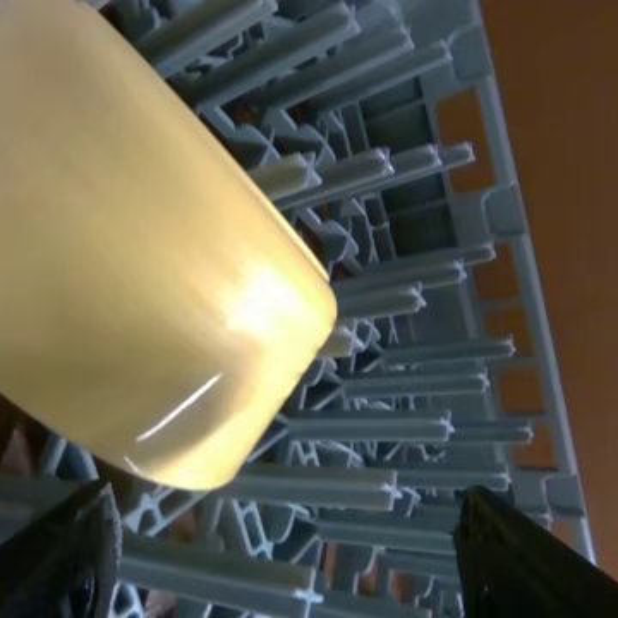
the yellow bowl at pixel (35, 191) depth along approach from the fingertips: 1.0 cm.
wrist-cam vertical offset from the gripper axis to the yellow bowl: Up by 5.2 cm.
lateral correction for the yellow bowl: Left.
